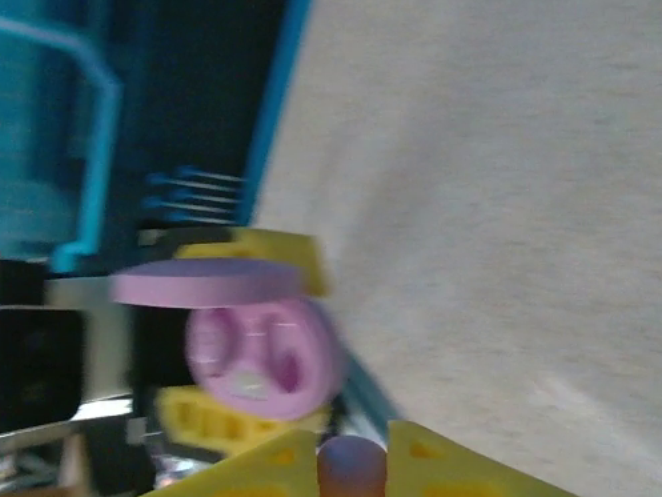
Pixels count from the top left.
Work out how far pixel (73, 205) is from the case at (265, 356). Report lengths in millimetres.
Approximately 679mm.

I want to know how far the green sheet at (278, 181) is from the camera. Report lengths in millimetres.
Not in view.

